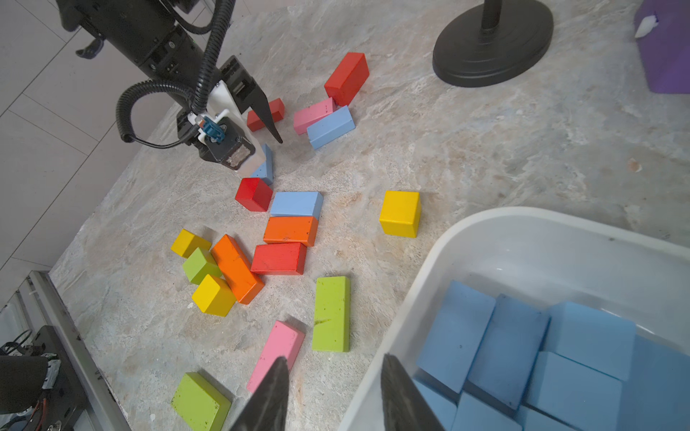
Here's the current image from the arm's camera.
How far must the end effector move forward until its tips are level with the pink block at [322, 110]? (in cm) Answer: 30.6 centimetres forward.
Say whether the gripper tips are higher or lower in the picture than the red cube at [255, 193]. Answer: The gripper tips are lower in the picture.
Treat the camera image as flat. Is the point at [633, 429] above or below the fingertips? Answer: The point at [633, 429] appears below the fingertips in the camera image.
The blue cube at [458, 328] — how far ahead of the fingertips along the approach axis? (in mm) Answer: It's 55 millimetres.
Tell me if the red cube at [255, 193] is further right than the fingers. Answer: No.
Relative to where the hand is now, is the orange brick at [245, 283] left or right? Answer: Left for the orange brick at [245, 283].
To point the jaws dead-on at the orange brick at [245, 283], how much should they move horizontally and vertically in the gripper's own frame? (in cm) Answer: Go 10.1 centimetres to the left and 8.4 centimetres down.
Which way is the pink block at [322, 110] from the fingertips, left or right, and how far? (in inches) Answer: It's 0.8 inches to the left.
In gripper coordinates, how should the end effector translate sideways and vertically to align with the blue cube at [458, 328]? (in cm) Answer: The sideways and vertical offset from the gripper's axis to the blue cube at [458, 328] is 8.2 centimetres to the right and 4.0 centimetres down.
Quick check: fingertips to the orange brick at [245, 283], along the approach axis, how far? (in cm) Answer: Estimated 15.2 centimetres.
